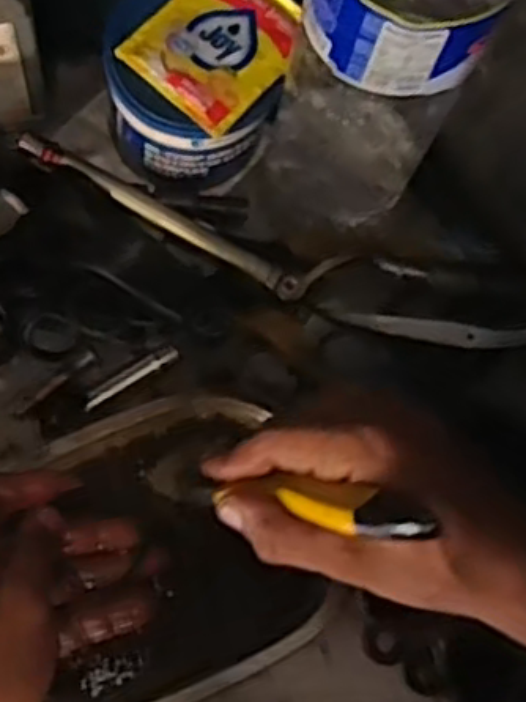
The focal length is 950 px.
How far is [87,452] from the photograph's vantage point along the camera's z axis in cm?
54.2

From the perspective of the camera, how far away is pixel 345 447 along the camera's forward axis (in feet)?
1.326

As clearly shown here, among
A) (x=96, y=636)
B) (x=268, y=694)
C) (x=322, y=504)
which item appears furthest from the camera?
(x=268, y=694)

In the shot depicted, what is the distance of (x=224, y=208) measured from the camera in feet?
1.963

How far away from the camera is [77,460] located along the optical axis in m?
0.540

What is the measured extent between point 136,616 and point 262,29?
1.086 feet

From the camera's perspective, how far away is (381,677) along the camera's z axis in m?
0.544

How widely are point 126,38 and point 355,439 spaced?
0.903 feet

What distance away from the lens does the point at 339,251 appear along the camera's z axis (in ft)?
1.969

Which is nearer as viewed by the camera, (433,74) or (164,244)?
(433,74)

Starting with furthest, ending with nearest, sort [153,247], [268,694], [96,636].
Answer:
[153,247], [268,694], [96,636]

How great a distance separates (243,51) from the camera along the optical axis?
1.754ft

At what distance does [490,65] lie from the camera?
0.547 meters

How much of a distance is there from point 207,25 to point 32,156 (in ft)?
0.436

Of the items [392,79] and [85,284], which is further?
[85,284]

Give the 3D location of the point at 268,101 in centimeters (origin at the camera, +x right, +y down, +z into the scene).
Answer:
(0.3, -14.1, 53.5)

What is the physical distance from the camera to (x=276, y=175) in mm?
604

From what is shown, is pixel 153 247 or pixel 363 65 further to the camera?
pixel 153 247

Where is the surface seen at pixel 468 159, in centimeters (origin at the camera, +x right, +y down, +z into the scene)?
(12.3, -11.6, 58.5)

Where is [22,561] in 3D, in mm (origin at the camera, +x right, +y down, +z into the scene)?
(-109, 95, 426)

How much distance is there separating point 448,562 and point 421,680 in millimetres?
176

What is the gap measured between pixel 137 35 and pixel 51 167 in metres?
0.098

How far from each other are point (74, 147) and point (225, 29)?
0.134 metres
